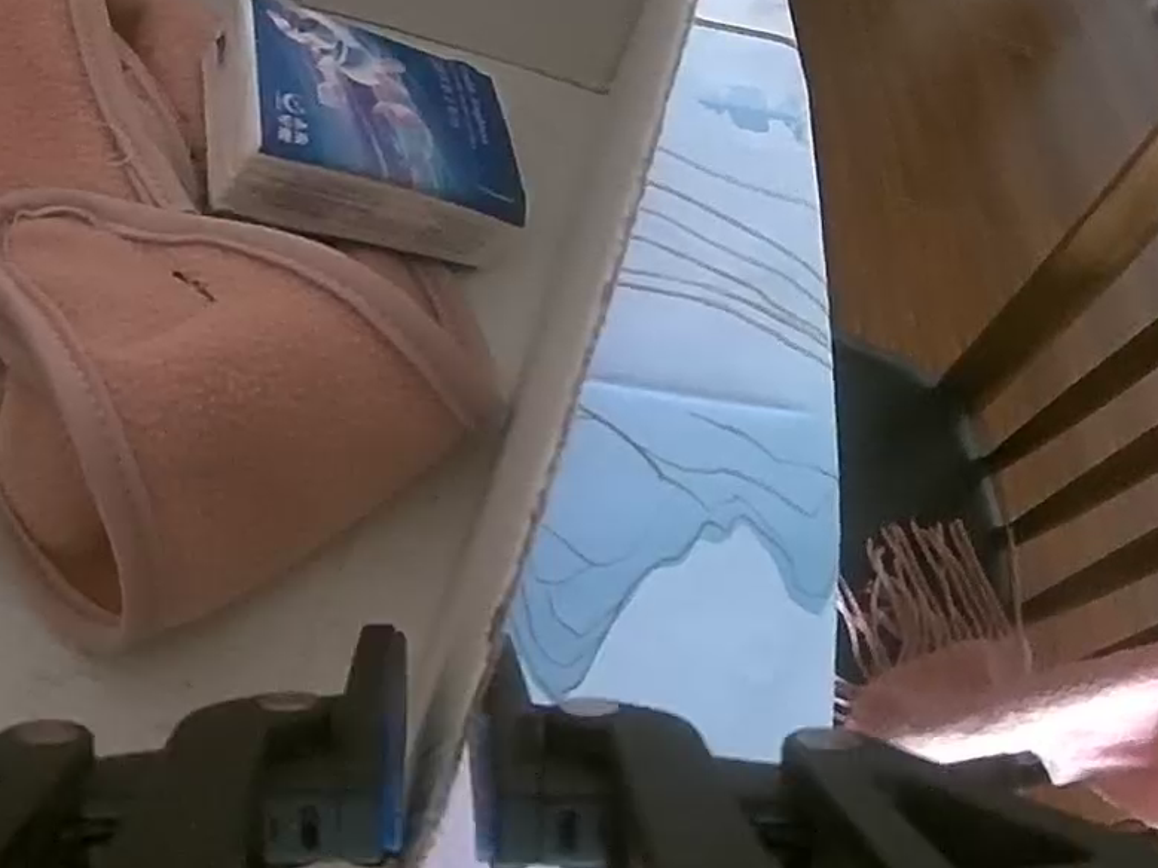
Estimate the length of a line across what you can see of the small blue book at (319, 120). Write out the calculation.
Actual size: about 7.6 cm
Opposite edges: (207, 96), (521, 163)
Size in pixels = sqrt((521 - 207)^2 + (163 - 96)^2) = 321 px
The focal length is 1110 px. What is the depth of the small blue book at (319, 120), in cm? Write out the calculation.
Depth = focal length * actual size / size in pixels = 1110 * 7.6 / 321 = 26.3 cm
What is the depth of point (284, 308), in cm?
20.4
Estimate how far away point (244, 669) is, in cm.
22.3
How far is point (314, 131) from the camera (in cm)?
23.3
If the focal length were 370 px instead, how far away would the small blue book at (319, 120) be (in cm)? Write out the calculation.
Depth = focal length * actual size / size in pixels = 370 * 7.6 / 321 = 8.8 cm
